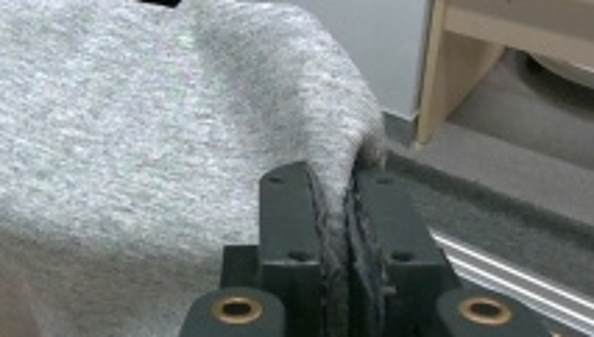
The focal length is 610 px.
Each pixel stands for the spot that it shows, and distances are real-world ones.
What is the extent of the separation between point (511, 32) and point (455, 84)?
321 mm

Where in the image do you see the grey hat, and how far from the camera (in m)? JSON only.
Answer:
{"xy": [90, 162], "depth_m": 0.138}

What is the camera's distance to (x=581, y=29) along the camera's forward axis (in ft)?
4.014

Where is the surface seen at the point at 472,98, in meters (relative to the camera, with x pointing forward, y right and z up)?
(1.735, 0.495, 0.196)

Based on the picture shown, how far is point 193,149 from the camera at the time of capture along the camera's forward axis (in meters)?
0.143

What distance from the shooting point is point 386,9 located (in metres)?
1.421

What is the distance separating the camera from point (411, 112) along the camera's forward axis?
5.030 ft

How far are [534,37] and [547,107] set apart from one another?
17.94 inches

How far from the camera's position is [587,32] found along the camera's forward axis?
121.9 centimetres

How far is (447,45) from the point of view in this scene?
1.458 meters

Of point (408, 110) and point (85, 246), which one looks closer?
point (85, 246)

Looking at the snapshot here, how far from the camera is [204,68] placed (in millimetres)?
165

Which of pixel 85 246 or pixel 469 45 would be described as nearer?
pixel 85 246

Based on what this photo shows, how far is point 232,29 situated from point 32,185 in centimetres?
6.7

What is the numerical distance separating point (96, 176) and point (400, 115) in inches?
57.58

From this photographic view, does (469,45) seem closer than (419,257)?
No

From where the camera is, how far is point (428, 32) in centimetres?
139.6

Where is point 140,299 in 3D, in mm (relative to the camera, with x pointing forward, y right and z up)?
(136, -36, -30)
